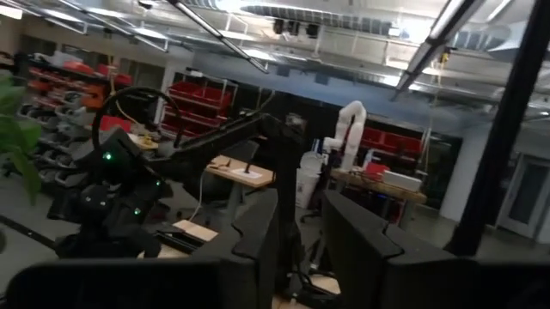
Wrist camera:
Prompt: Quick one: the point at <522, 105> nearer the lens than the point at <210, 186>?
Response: Yes.

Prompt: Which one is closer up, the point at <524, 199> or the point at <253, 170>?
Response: point at <253, 170>

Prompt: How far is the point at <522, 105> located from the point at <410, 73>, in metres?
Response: 3.53

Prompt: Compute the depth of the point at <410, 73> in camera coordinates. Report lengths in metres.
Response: 3.66

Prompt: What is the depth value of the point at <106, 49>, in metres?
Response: 4.77

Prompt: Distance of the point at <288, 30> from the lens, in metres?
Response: 4.33

